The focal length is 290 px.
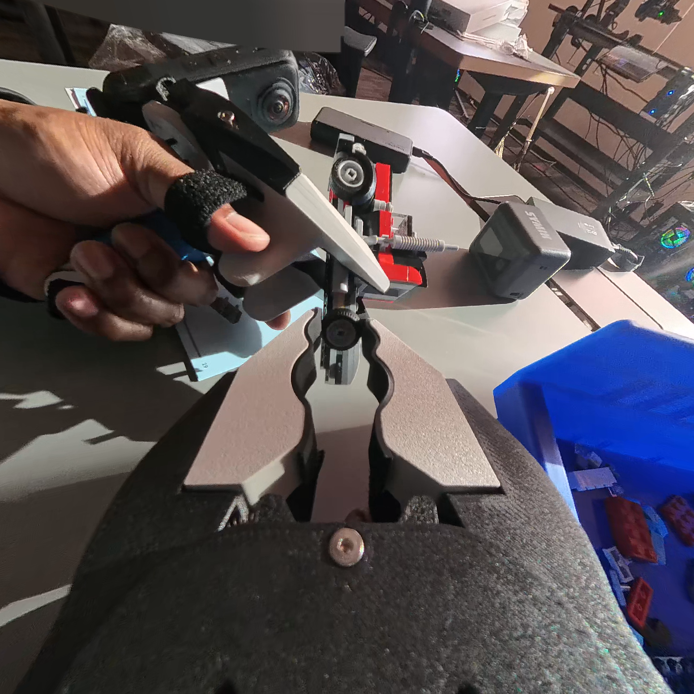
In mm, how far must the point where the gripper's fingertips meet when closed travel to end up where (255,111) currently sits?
157

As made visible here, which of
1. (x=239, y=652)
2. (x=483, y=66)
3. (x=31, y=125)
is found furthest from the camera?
(x=483, y=66)

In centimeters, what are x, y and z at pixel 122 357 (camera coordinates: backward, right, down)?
(-17.1, -13.2, 0.6)

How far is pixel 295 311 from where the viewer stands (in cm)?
22.8

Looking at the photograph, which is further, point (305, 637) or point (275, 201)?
point (275, 201)

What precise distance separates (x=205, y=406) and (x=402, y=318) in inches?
7.34

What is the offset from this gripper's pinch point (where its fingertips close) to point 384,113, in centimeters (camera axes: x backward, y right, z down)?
(-32.2, 6.2, -36.6)

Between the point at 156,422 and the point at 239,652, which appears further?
the point at 156,422

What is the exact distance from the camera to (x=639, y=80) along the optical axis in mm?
1700

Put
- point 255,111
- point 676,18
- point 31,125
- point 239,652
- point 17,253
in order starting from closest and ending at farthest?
point 239,652 → point 31,125 → point 17,253 → point 255,111 → point 676,18

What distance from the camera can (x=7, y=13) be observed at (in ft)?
6.42

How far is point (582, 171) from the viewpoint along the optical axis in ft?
8.94

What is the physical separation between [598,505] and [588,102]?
3.13 m

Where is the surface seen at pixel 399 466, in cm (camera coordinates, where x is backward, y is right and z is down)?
(-6.9, 1.3, 2.8)

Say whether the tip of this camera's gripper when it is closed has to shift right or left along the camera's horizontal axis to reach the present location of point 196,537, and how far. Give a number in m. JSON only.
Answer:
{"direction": "left", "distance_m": 0.027}

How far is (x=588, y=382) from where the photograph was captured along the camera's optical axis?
0.17 meters

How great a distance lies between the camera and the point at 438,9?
1.02 m

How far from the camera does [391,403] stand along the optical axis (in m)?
0.09

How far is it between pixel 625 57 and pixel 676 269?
51.42 inches

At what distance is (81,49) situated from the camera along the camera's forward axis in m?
1.86

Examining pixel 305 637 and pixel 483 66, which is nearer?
pixel 305 637

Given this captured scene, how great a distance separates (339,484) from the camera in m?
0.16

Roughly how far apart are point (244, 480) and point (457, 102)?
480.7 cm

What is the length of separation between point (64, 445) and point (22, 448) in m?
0.02

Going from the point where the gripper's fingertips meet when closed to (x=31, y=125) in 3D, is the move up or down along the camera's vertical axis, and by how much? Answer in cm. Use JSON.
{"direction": "up", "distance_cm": 6.8}

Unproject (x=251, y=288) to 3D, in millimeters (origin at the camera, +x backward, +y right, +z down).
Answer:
(-184, -60, -37)

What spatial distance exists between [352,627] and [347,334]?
110mm
